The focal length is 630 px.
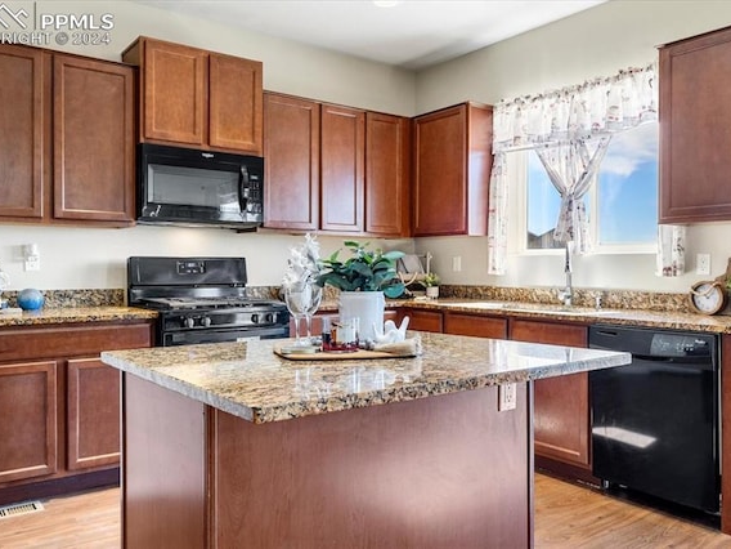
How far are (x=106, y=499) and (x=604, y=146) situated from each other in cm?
334

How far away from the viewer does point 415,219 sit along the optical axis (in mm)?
4774

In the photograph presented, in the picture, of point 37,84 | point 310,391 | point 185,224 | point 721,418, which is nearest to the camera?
point 310,391

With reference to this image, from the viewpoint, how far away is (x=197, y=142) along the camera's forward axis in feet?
12.1

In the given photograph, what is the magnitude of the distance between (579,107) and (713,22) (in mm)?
796

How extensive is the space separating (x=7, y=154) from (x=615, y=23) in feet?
11.3

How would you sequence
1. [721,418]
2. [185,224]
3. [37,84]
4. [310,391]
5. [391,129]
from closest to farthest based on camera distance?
1. [310,391]
2. [721,418]
3. [37,84]
4. [185,224]
5. [391,129]

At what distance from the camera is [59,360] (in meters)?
3.08

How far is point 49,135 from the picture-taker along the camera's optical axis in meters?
3.29

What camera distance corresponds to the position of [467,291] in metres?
4.73

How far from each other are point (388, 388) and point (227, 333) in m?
2.24

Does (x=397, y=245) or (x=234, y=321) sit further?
(x=397, y=245)

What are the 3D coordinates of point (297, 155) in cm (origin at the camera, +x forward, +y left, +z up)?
(420, 45, 79)

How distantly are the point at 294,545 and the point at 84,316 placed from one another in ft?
6.73

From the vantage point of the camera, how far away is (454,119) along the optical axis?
14.4 ft

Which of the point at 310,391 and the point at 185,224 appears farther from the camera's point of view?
the point at 185,224

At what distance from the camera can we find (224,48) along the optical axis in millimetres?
4217

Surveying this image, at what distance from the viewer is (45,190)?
329 centimetres

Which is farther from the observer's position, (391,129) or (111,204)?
(391,129)

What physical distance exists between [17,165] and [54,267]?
655 mm

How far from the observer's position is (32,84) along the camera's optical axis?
323cm

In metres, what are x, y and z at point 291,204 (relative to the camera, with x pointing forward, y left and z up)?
(4.18, 0.49, 0.46)

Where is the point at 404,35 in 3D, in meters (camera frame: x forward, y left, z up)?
(4.40, -0.27, 1.66)
